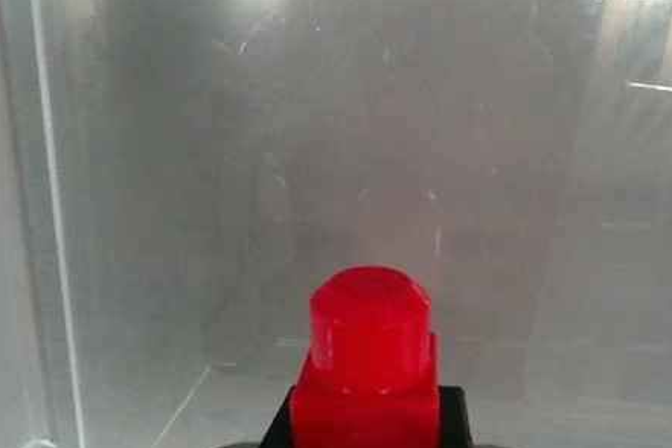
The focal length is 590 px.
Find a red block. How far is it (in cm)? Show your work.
Location: (364, 396)
Opposite edges: (291, 404), (438, 404)
Size in pixels = 438 - 291 = 147 px
Physical size ≈ 3.1 cm
Depth = focal length × physical size / size in pixels = 590 × 3.1 / 147 = 12.4 cm
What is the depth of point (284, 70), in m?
0.155
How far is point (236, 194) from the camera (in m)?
0.168
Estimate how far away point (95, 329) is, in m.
0.187
